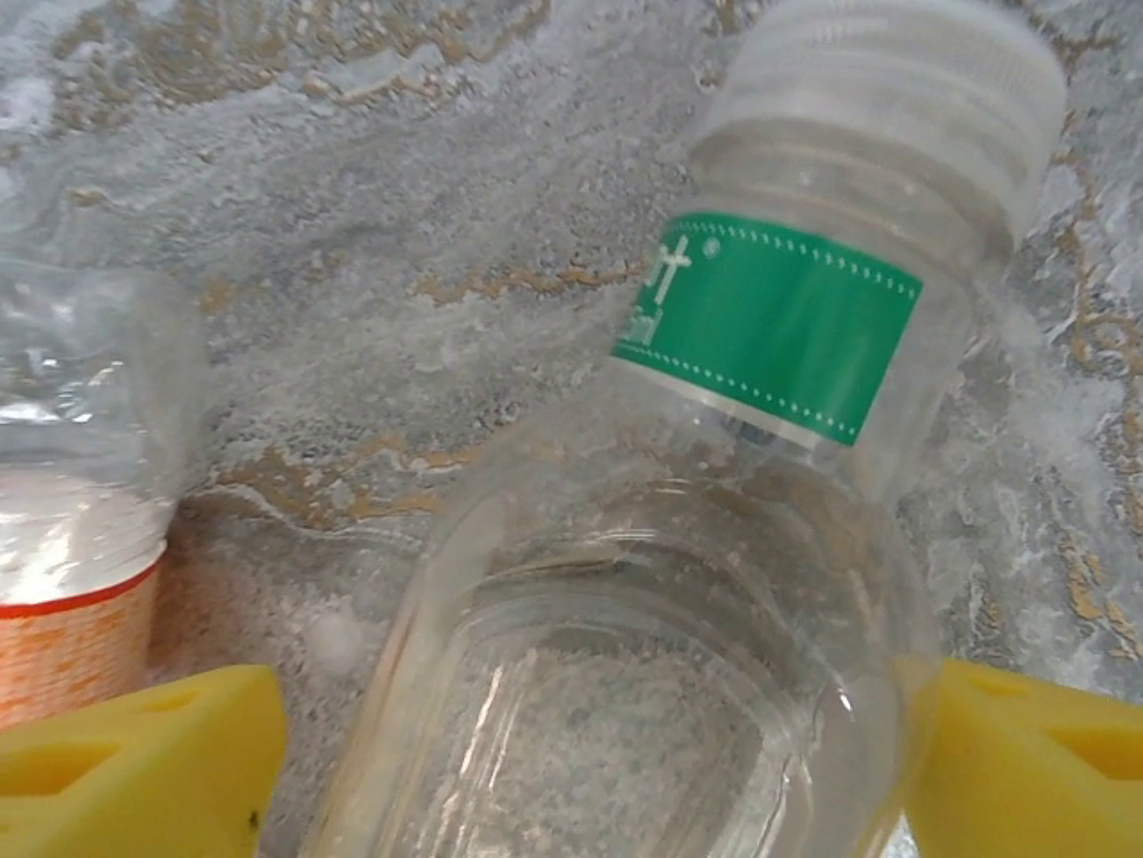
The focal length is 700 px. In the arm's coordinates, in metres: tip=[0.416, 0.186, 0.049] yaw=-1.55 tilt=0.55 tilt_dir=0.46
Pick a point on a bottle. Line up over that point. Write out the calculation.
Bottle: pixel (661, 647)
Where the gripper would land: (623, 638)
Gap right in the picture ≈ 0.006 m
Gap up in the picture ≈ -0.002 m
Picture right, in the arm's axes = (cos(yaw), sin(yaw)) = (cos(-1.55), sin(-1.55)) = (0.021, -1.000)
Picture up, in the arm's axes = (-sin(yaw), cos(yaw)) = (1.000, 0.021)
Move = gap right × picture right + gap up × picture up = 0.006 × (0.021, -1.000) + (-0.002) × (1.000, 0.021) = (-0.002, -0.006) m
New position = tip + move = (0.416, 0.186) + (-0.002, -0.006) = (0.414, 0.180) m
Length of the move = √((-0.002)² + (-0.006)²) = 0.006 m
Already lined up (within 0.02 m)? 0.006 < 0.02, so yes
